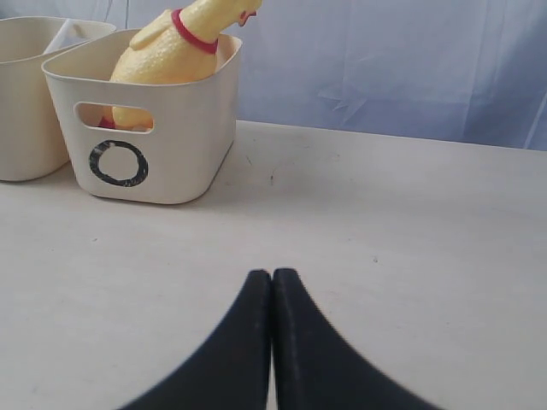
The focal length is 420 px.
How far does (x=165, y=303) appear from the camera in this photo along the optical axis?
0.354 metres

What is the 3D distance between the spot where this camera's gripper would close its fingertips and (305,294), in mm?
24

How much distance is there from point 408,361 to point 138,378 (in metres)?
0.195

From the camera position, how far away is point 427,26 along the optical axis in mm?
696

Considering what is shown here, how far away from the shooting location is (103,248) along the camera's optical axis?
1.344 feet

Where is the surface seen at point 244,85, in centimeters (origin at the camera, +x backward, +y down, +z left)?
(-81.4, -19.6, 5.3)

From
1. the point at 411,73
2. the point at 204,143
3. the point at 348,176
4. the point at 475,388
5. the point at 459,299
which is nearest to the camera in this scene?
the point at 475,388

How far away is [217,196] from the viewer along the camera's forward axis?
49.9 centimetres

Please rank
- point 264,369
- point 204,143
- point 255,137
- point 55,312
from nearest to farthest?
point 264,369
point 55,312
point 204,143
point 255,137

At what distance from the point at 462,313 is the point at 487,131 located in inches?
19.84

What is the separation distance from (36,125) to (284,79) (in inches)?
17.44

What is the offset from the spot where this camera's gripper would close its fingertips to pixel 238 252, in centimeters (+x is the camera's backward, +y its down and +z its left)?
(-29.4, 3.2, 3.3)

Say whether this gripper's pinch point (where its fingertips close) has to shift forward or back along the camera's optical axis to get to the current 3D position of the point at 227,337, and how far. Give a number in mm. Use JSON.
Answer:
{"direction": "back", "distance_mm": 39}

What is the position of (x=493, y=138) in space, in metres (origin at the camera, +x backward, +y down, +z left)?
(-0.766, -0.088, -0.399)

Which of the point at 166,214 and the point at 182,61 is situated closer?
the point at 182,61

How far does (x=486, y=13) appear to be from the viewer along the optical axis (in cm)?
66.9

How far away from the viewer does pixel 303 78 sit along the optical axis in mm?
781

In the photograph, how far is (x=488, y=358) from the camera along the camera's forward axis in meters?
0.322

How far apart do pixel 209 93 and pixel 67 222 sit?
7.90 inches

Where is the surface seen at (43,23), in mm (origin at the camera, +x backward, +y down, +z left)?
(-643, -248, 347)

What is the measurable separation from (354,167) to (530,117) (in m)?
0.382

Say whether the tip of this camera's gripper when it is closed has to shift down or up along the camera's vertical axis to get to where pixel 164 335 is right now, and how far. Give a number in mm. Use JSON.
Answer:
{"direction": "down", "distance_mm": 83}

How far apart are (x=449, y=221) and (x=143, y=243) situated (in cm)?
33.2

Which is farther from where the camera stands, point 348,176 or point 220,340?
point 348,176

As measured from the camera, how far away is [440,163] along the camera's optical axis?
59.7 centimetres

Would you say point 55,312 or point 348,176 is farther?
point 348,176

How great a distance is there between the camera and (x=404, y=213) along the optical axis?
48.6cm
